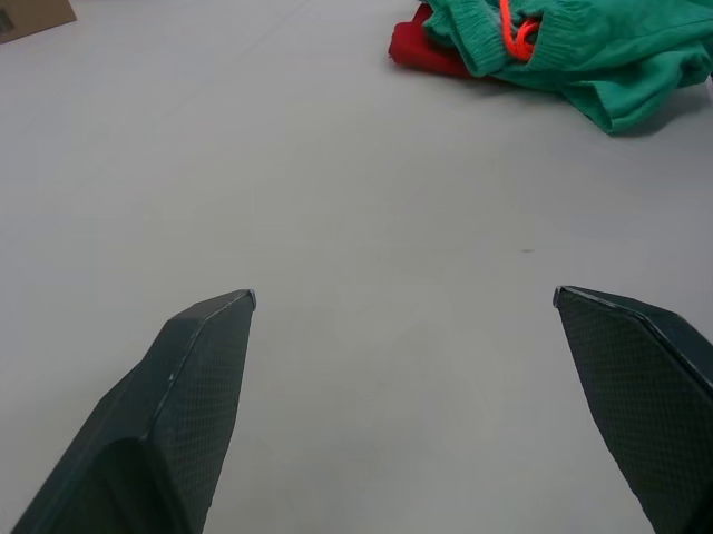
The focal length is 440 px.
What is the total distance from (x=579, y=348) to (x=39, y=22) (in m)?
0.605

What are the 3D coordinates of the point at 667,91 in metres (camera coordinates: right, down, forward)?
(0.198, -0.111, 0.275)

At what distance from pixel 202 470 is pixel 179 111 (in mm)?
324

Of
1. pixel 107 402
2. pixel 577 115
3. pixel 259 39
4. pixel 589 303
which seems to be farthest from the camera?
pixel 259 39

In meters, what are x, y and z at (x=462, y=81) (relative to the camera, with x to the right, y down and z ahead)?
(0.078, -0.136, 0.322)

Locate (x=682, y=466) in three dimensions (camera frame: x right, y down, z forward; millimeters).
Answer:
(46, 29, 62)

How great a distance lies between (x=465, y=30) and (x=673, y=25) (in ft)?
0.440

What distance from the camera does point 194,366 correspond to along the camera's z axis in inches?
2.60

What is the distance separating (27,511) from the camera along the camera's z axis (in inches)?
1.99

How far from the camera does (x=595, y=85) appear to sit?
11.17 inches

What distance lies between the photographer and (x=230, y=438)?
81mm

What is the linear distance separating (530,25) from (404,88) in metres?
0.095

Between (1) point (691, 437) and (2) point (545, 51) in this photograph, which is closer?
(1) point (691, 437)

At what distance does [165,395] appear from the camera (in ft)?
0.193

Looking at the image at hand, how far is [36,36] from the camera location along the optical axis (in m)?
0.466

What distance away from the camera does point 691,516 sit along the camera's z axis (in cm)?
6.1

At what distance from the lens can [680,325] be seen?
0.230 feet

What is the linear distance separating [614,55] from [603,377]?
0.947ft

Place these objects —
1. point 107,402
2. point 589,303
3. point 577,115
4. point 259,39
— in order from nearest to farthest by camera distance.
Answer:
point 107,402
point 589,303
point 577,115
point 259,39

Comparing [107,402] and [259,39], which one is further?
[259,39]

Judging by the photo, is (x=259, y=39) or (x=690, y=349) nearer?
(x=690, y=349)

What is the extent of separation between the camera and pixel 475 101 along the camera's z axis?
0.301 metres
